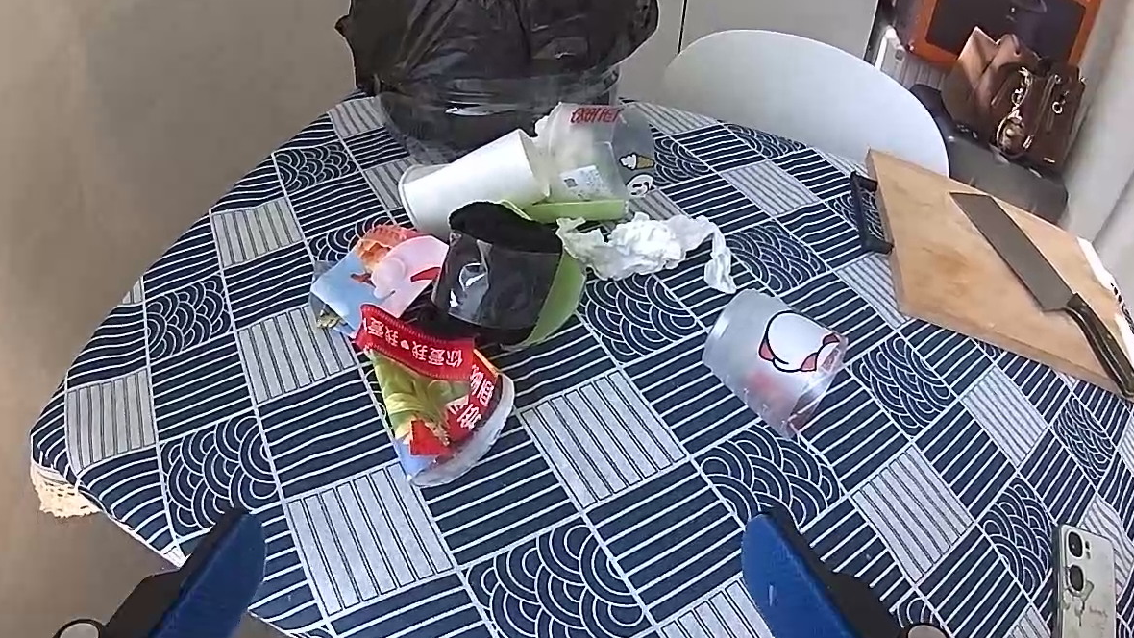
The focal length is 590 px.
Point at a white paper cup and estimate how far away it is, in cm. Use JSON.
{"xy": [499, 171], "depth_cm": 38.6}
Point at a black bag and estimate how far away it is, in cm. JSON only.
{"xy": [466, 32], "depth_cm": 38.0}
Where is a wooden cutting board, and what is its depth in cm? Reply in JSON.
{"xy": [952, 280], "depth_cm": 40.4}
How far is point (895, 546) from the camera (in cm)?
28.1
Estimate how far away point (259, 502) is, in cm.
31.4
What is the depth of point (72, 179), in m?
0.495
